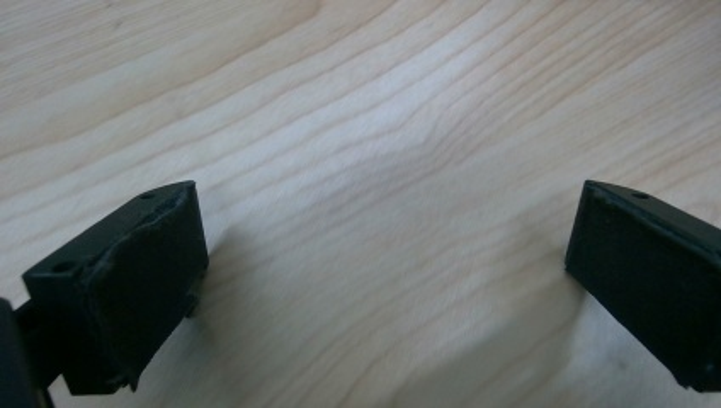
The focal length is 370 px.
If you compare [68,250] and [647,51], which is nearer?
[68,250]

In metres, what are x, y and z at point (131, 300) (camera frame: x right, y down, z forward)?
(-0.038, 0.016, 0.062)

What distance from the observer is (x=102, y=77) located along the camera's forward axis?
0.378ft

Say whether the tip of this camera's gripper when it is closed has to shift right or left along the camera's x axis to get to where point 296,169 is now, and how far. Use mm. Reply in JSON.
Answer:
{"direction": "left", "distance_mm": 28}

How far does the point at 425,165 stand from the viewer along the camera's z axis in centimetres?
10.4

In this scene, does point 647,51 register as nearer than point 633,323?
No

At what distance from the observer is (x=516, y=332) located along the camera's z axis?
8.7cm

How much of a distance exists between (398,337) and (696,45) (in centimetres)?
13.8

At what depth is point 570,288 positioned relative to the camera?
0.300 ft

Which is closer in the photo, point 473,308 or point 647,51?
point 473,308

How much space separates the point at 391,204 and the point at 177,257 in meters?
0.053

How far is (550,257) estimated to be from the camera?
9.4 centimetres

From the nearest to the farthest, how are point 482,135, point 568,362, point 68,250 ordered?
point 68,250
point 568,362
point 482,135

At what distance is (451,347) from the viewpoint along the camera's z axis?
86mm

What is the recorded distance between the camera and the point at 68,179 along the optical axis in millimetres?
101

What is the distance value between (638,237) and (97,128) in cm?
13.7

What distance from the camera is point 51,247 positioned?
9.4 centimetres

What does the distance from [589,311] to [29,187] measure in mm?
150

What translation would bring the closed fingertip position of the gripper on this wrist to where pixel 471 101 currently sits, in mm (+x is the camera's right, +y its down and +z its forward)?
(24, -34, 2)

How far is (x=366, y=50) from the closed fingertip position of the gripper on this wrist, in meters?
0.054

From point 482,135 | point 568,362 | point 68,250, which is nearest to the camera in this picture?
point 68,250

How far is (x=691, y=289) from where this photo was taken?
0.192 ft

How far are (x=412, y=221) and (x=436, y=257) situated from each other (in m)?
0.011

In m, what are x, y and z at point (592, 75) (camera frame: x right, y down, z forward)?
(0.074, -0.041, 0.118)

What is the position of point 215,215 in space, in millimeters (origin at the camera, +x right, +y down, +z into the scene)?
(-39, 3, 98)

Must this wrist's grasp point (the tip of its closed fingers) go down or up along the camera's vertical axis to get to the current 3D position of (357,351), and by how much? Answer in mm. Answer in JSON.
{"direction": "down", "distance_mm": 32}
